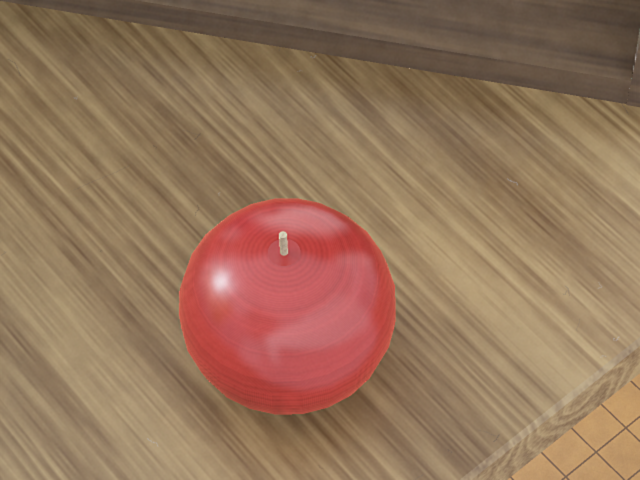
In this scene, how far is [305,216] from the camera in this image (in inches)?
21.97

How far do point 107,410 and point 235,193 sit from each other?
0.100 meters

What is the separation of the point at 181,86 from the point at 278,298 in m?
0.157

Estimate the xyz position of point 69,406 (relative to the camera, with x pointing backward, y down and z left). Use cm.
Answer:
(-59.4, 5.8, 8.7)

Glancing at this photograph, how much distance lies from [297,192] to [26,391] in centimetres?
12.5

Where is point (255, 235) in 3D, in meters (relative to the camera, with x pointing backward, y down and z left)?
(-0.552, -0.001, 0.021)

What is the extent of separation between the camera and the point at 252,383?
55.0cm

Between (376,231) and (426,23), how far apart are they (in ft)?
0.298

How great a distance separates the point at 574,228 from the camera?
0.630 metres

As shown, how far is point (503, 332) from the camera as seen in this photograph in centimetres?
60.7

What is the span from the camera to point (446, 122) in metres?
0.658

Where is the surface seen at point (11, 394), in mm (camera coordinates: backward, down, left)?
(-597, 54, 107)

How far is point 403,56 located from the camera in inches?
26.27

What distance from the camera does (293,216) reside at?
0.557 m

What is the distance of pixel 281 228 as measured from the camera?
1.815ft

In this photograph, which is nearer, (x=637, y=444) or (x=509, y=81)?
(x=509, y=81)

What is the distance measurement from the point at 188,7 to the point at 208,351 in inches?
6.92

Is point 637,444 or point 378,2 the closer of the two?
point 378,2

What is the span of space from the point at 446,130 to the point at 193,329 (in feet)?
0.496

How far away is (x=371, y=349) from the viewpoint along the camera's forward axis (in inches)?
21.87
